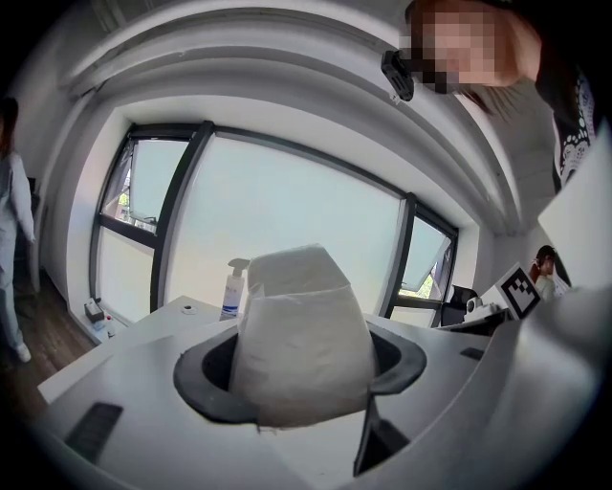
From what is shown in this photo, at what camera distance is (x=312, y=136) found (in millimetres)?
742

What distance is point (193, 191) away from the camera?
796 millimetres

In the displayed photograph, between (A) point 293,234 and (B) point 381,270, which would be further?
(B) point 381,270

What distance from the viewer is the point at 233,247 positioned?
854 mm

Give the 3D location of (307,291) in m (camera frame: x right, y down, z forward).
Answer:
(0.002, 0.029, 0.086)

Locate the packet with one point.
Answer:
(304, 333)

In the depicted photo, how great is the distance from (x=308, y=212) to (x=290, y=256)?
86.6 cm

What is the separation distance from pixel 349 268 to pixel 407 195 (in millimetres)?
771

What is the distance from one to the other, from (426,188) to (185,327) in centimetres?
150.3

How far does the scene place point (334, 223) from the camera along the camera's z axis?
38.30 inches

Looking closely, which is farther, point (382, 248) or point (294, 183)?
point (382, 248)

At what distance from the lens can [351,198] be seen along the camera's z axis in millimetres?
996

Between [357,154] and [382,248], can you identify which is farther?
[382,248]

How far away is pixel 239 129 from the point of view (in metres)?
0.765

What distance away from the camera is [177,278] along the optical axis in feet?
2.558

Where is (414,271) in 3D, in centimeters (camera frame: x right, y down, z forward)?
(116.8, 28.0, 130.4)

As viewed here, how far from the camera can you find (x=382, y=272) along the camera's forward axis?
1048 millimetres

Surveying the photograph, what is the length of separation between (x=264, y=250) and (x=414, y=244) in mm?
1360
